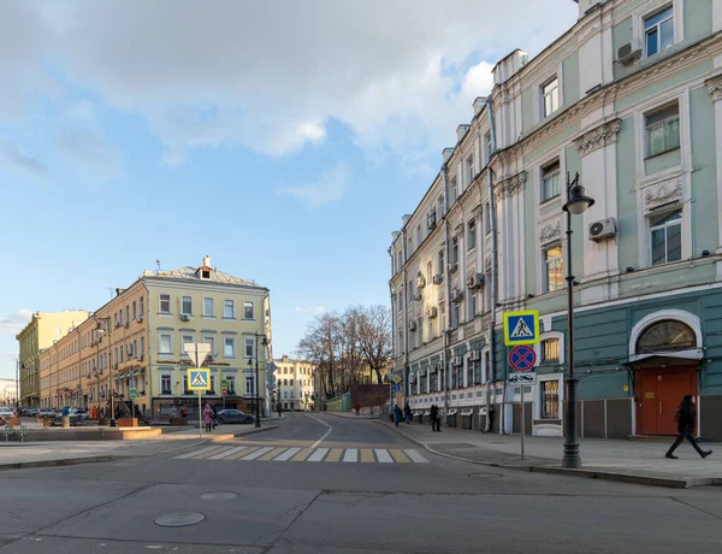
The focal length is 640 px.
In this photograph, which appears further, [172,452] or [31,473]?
[172,452]

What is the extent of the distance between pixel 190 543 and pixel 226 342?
5360cm

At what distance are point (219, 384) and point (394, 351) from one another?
16.0m

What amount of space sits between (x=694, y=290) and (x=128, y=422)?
25330 mm

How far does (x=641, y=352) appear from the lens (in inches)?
817

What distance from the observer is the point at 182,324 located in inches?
2237

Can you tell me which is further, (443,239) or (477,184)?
(443,239)

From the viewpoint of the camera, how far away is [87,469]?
13898 millimetres

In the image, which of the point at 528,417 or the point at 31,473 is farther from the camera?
the point at 528,417

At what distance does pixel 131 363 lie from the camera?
59.2 meters

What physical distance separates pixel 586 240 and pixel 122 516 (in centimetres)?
1908

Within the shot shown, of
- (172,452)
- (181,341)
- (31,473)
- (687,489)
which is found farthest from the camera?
(181,341)

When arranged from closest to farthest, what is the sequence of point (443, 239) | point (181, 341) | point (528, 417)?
point (528, 417) → point (443, 239) → point (181, 341)

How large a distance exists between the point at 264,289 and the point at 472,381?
3293cm

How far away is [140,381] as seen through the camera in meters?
56.8

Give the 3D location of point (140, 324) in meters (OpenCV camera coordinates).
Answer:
(-19.95, 4.29, 57.53)

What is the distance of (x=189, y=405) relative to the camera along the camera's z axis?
55531 mm

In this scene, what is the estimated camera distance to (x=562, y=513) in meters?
8.30

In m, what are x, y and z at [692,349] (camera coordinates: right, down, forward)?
(9.99, 2.19, 19.19)

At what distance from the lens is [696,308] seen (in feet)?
63.0

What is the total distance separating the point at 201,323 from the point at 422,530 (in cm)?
5272

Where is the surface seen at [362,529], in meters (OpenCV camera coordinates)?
(0.02, 2.89, 7.30)

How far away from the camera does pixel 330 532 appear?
7.13 meters
